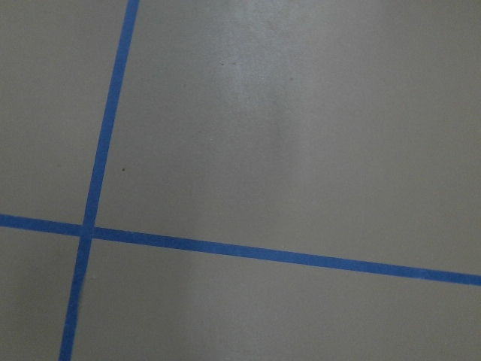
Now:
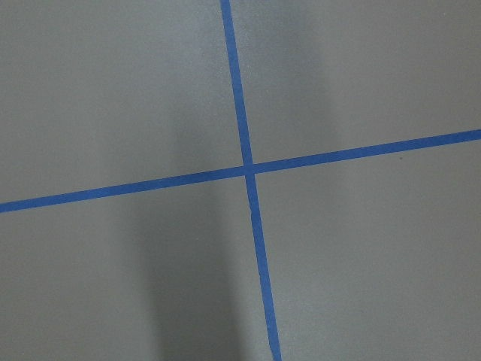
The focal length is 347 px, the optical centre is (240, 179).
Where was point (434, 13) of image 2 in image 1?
out of view
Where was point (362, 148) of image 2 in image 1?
out of view
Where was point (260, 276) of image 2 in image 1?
out of view
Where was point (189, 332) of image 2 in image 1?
out of view
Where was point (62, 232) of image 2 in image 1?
[268, 288]
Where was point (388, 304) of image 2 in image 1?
out of view
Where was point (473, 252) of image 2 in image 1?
out of view
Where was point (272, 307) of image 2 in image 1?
out of view
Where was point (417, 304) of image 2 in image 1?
out of view
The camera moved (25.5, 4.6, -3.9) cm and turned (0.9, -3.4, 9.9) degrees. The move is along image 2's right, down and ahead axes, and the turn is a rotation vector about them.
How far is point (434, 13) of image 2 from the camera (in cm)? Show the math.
Match in image 1: out of view, so can't triangulate
Estimated depth: about 35.2 cm
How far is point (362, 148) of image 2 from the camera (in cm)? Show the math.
Match in image 1: out of view, so can't triangulate
Estimated depth: about 35.0 cm
